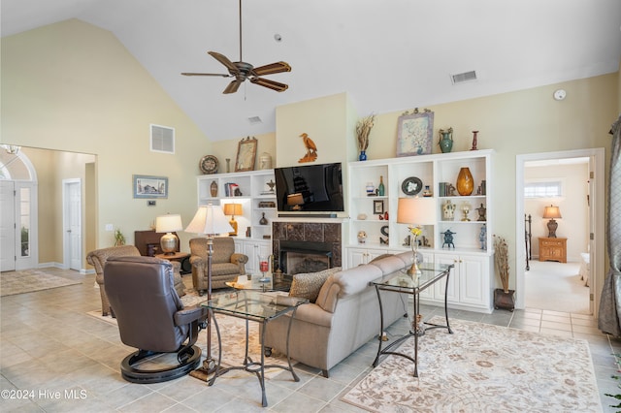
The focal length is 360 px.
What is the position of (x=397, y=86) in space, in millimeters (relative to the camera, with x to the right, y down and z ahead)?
(1425, -1967, 5898)

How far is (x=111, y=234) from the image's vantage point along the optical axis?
7238 mm

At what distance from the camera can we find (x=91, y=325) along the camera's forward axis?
466cm

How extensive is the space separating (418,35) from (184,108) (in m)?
5.56

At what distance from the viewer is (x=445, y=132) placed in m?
5.70

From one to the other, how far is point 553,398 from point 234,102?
6880mm

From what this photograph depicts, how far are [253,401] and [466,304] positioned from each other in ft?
11.9

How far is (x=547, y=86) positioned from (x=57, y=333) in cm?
721

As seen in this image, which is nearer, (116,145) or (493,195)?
(493,195)

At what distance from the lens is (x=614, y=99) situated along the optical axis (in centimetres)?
470

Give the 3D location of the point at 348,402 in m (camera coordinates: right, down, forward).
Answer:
(0.30, 1.52, 2.78)

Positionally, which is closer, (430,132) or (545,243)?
(430,132)

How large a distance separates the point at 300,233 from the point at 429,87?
3.31 metres

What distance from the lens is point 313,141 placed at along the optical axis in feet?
21.8

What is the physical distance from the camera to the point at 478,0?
4.30m

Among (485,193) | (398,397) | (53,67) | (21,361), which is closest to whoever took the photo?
(398,397)

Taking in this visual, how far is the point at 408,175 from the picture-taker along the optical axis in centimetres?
609

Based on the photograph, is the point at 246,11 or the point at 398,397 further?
the point at 246,11

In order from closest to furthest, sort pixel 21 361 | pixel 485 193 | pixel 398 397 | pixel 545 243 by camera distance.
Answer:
pixel 398 397, pixel 21 361, pixel 485 193, pixel 545 243

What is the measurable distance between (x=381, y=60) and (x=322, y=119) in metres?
1.48

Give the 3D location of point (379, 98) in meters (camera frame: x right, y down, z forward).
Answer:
(1.20, -1.87, 6.21)

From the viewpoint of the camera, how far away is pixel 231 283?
4.75m

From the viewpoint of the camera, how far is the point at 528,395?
2879 mm
